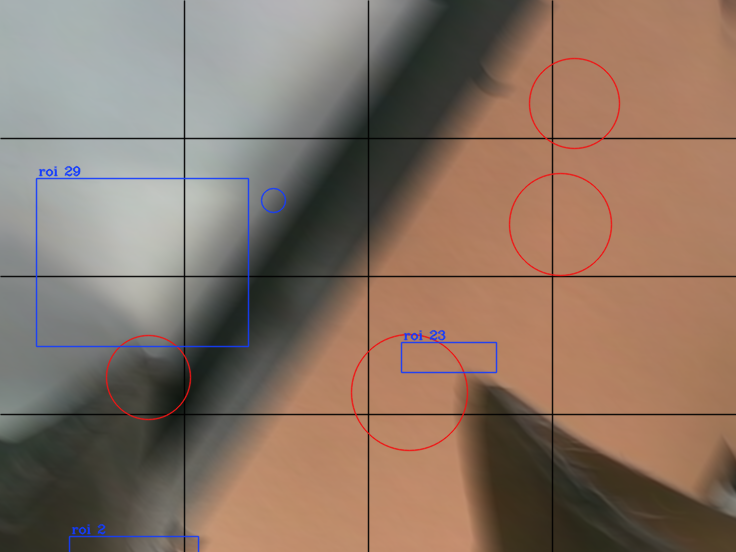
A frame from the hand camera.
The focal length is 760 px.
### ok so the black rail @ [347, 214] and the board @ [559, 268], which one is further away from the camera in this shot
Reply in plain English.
The farther one is the board.

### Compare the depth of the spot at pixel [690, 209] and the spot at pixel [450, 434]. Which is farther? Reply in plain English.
That's the spot at pixel [690, 209].

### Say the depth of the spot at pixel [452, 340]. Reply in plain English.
It's about 20.7 cm away.

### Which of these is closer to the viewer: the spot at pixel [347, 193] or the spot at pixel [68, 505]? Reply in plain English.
It's the spot at pixel [68, 505].

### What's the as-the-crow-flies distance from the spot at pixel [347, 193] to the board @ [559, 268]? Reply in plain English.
Straight line: 9.8 cm.

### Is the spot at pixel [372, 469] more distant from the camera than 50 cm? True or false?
False

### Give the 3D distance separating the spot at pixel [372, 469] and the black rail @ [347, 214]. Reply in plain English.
Around 7.4 cm.

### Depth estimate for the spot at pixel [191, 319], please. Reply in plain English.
That's 15.4 cm.

